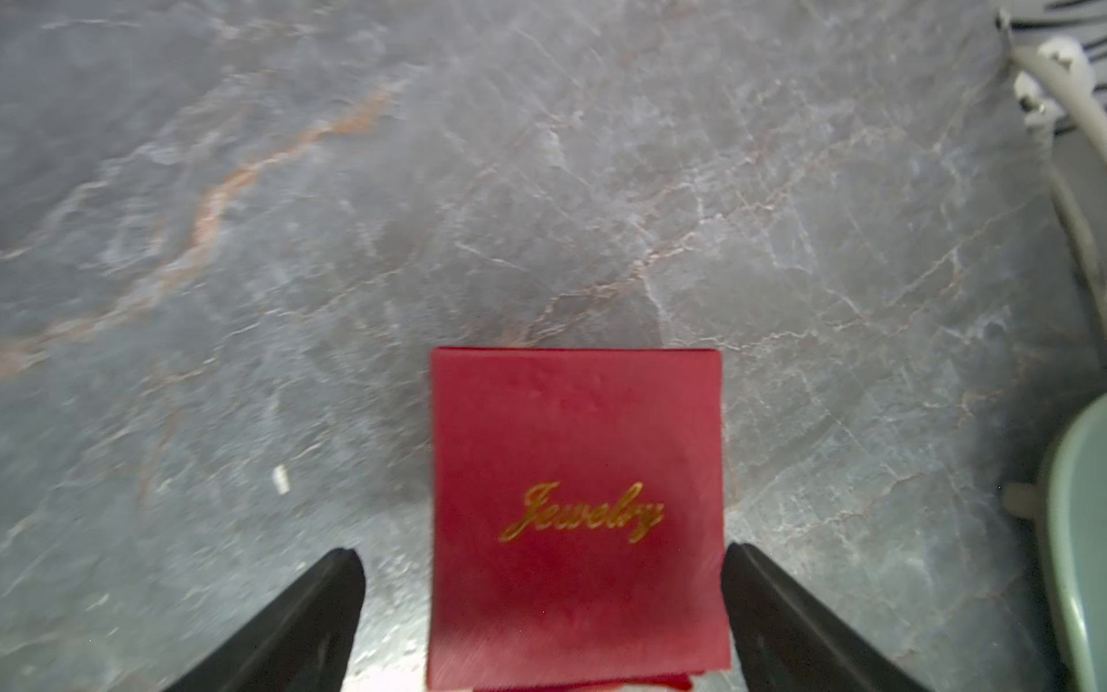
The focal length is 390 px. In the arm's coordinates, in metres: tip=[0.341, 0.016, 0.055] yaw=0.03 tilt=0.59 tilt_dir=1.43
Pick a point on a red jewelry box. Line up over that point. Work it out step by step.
Red jewelry box: pixel (578, 440)
Where the gripper would land: (538, 542)
Offset right in the image ~ 0.012 m
Offset up in the image ~ 0.026 m
Image right, in the arm's axes = (cos(yaw), sin(yaw)) = (cos(0.03), sin(0.03)) = (1.000, 0.030)
Image up, in the arm's axes = (-sin(yaw), cos(yaw)) = (-0.030, 1.000)
Move = offset right * image right + offset up * image up = 0.012 * (1.000, 0.030) + 0.026 * (-0.030, 1.000) = (0.011, 0.026) m
Goal = tip + move = (0.341, 0.016) + (0.011, 0.026) = (0.352, 0.042) m
Distance to move = sqrt(0.011**2 + 0.026**2) = 0.028 m
Lined up to begin with (within 0.02 m)? 0.028 >= 0.02, so no
